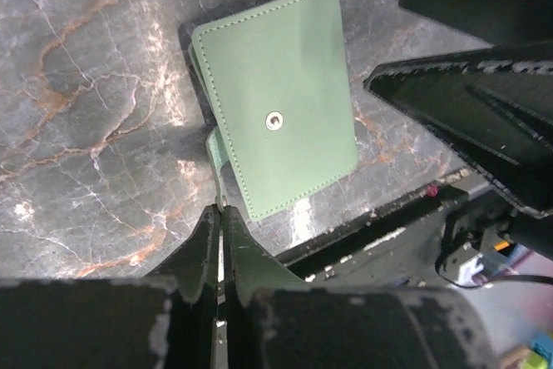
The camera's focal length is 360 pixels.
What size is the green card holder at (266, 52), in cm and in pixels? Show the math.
Physical size ~ 10.3 cm
Edge pixels: (260, 6), (296, 200)
Size in pixels = sqrt((296 - 260)**2 + (200 - 6)**2) = 197 px
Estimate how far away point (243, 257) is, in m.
0.09
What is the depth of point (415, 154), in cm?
26.3
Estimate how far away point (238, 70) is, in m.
0.16
